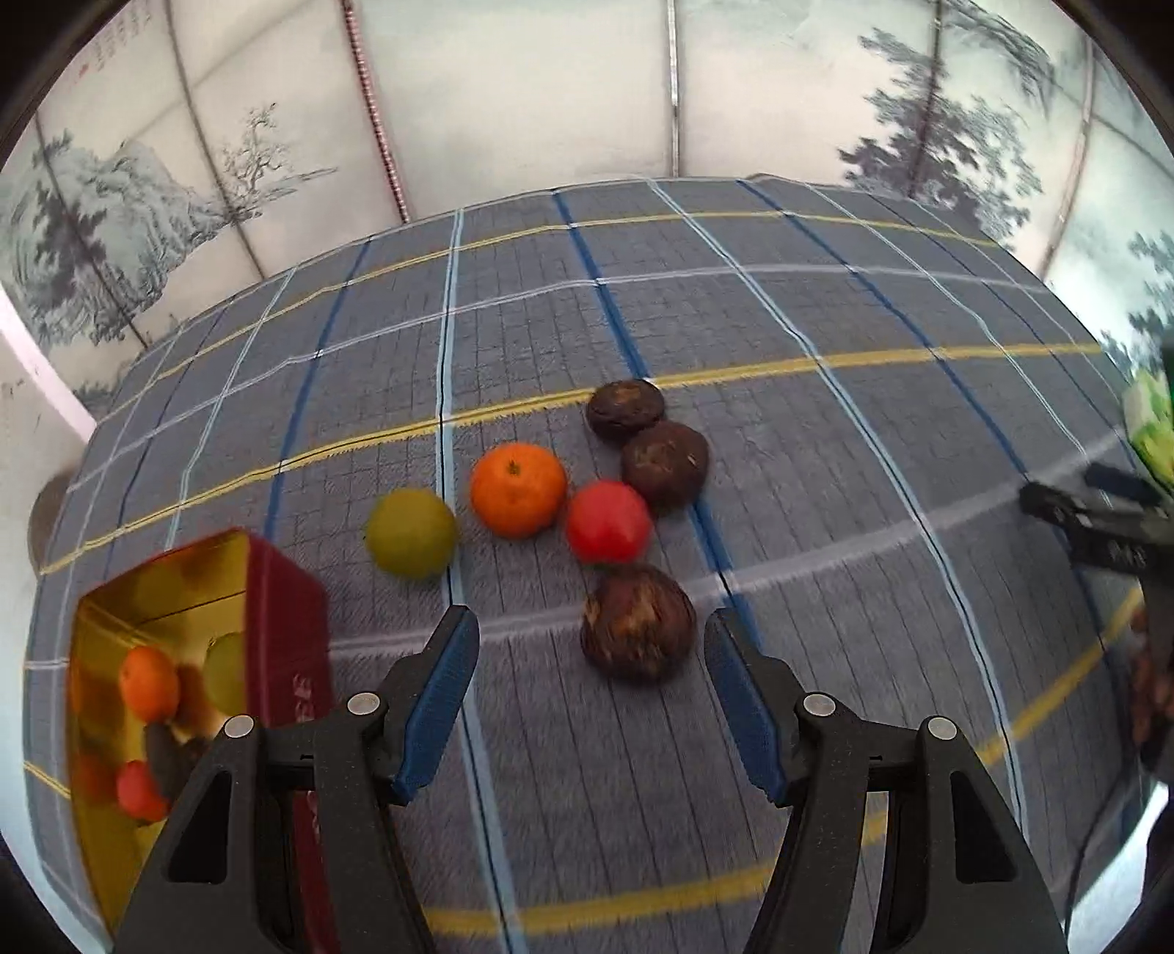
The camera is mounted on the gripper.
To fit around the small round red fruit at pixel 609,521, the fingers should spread 3.0 cm.
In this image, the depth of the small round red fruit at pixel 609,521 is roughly 15.2 cm.
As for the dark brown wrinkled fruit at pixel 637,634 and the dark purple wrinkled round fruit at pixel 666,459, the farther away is the dark purple wrinkled round fruit.
